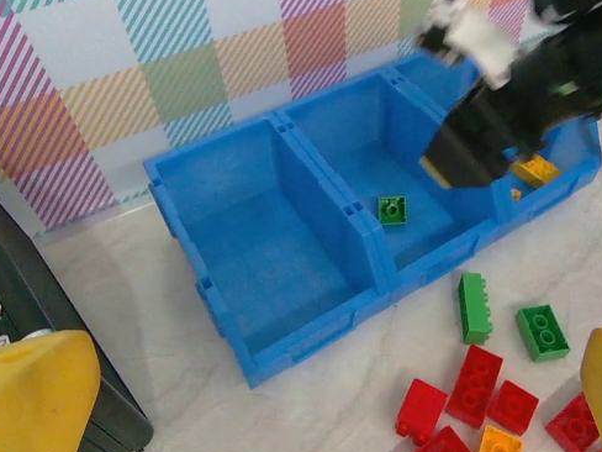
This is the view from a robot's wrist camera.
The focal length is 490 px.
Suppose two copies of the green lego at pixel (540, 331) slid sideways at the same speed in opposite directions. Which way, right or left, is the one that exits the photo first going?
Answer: right
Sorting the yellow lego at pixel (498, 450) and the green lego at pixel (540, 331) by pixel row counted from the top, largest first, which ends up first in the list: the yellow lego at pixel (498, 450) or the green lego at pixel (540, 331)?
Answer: the yellow lego
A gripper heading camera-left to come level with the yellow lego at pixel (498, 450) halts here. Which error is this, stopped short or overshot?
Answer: overshot
